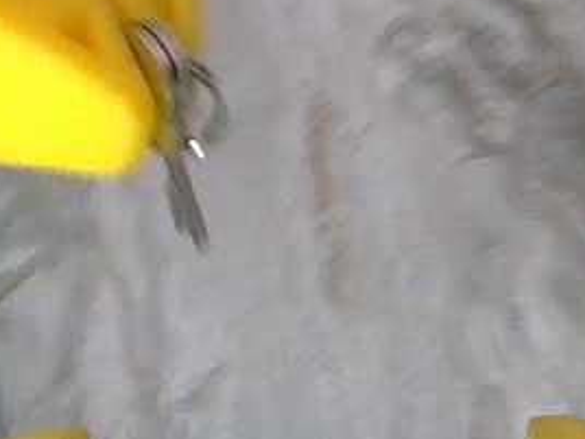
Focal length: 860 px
<question>In the actual world, the surface at [463, 370] is how far from the key at [180, 140] in meters? Return JSON.</question>
<answer>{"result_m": 0.254}</answer>
<question>Compare the depth of the surface at [308, 269] and the key at [180, 140]; which is closer to the camera? Return JSON.</question>
<answer>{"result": "key at [180, 140]"}</answer>
<question>What depth does the camera see the surface at [73, 153] at in meters? Return JSON.</question>
<answer>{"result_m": 0.113}</answer>
<question>What's the depth of the surface at [505, 263] in this frame in meters? Return JSON.</question>
<answer>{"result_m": 0.357}</answer>
<question>Determine whether the surface at [507, 25] is positioned farther from the camera than the surface at [551, 230]. Return JSON.</question>
<answer>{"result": true}</answer>
<question>Is the surface at [463, 370] more distant from the camera than 0.15 metres? Return JSON.</question>
<answer>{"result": true}</answer>
